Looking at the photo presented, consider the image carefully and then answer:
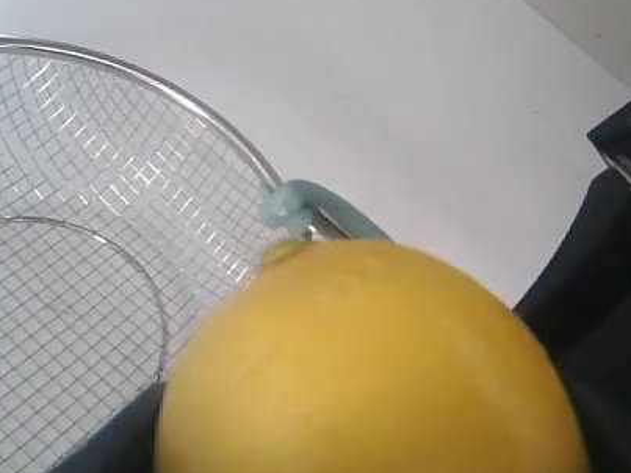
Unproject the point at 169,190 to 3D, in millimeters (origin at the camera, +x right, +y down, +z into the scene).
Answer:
(-61, -19, 327)

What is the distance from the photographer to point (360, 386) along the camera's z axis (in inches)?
3.32

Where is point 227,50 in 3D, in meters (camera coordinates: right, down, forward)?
(-0.049, -0.105, 0.440)

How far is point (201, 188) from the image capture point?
0.323 m

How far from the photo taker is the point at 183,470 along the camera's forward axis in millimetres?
88

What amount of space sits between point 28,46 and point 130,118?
4.6 cm

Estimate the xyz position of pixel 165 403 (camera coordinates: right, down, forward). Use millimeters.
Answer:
(-19, 21, 99)

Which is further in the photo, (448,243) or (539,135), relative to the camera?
(539,135)

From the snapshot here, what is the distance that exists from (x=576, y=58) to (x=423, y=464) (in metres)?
0.567

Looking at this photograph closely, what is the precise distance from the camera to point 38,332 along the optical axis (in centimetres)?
30.4

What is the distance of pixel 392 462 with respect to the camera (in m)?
0.081

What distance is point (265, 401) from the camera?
0.281ft

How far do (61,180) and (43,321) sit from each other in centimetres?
5.9

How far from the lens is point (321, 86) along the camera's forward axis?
1.491ft

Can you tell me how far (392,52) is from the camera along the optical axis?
19.68 inches

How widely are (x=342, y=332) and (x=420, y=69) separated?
43.6 centimetres

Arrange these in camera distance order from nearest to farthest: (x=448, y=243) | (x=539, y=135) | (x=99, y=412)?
(x=99, y=412) → (x=448, y=243) → (x=539, y=135)

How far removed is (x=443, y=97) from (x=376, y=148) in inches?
3.14

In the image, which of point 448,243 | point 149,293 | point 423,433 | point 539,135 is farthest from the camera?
point 539,135

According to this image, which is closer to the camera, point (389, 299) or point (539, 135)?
point (389, 299)

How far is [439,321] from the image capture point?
90mm

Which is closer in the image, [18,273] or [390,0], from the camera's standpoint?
[18,273]

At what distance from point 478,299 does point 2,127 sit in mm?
262
